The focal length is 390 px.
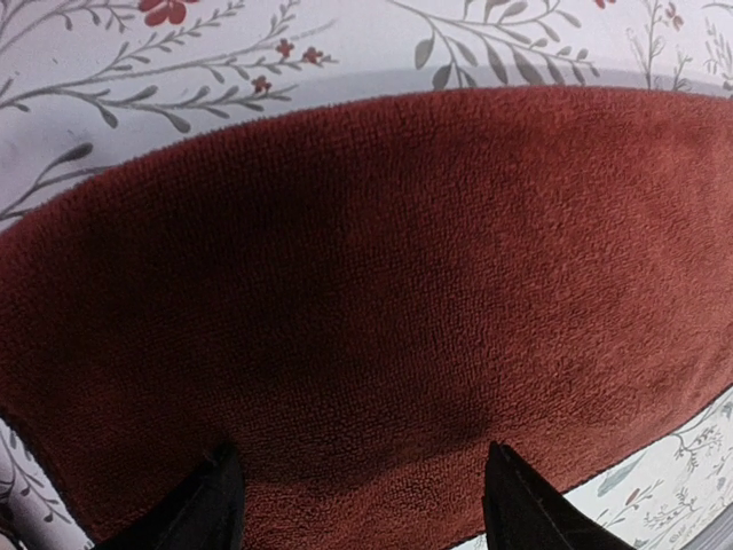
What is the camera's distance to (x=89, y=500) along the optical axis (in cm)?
7.6

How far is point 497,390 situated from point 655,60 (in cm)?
12.6

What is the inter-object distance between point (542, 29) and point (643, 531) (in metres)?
0.276

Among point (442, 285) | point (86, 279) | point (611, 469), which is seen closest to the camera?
point (86, 279)

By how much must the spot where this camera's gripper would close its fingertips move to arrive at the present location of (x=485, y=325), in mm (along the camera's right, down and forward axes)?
(30, -38, 0)

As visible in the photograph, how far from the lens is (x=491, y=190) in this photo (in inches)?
3.39

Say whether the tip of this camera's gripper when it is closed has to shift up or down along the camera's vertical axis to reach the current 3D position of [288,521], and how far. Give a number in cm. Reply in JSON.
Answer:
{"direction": "down", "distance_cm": 2.0}

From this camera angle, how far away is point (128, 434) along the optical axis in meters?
0.079

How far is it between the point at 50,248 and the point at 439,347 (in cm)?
9.2

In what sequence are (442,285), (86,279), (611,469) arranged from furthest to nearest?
(611,469) → (442,285) → (86,279)

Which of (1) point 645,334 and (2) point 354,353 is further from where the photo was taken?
(1) point 645,334

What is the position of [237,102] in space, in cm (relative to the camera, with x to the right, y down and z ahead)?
(-2.8, -3.7, 7.8)

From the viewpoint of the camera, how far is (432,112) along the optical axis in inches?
3.03

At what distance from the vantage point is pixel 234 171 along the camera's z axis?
0.233ft

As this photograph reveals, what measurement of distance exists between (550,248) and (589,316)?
2.7 cm

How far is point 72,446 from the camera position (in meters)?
0.074

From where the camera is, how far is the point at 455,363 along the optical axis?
94 millimetres

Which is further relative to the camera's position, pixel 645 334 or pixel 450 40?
pixel 645 334

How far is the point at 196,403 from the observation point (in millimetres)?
83

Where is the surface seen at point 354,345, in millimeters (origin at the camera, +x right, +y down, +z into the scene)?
(-2, 17, 87)

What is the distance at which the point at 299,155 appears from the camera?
0.074 m

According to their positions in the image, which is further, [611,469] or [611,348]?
[611,469]

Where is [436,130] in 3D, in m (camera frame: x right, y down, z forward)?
(0.016, -0.030, 0.078)

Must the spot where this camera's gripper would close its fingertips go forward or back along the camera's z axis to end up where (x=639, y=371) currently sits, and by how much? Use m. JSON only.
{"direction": "forward", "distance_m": 0.017}

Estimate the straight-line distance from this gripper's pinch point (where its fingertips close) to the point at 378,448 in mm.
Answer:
6

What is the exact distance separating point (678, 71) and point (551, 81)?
7.1 cm
